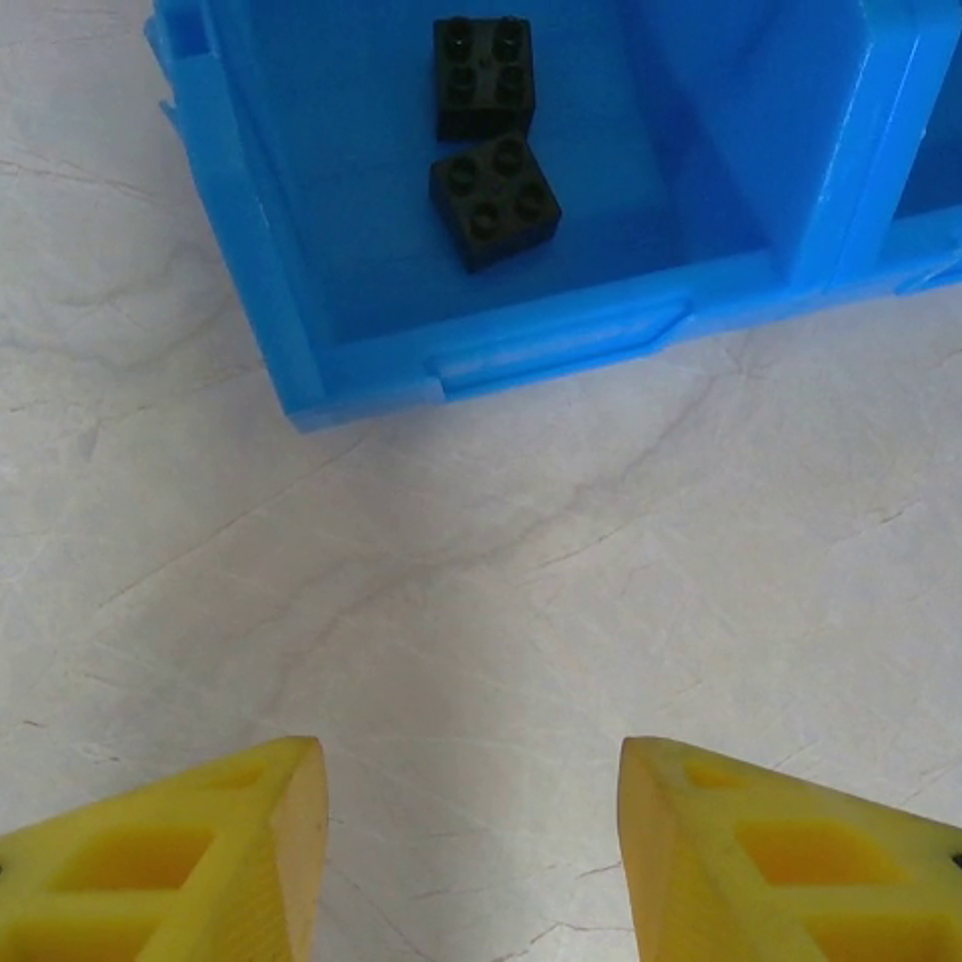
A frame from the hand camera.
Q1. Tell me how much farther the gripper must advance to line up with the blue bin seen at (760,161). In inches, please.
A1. 6.2 inches

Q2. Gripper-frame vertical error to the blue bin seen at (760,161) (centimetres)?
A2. 5.8 centimetres up

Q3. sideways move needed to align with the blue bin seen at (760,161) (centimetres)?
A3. 7.9 centimetres right

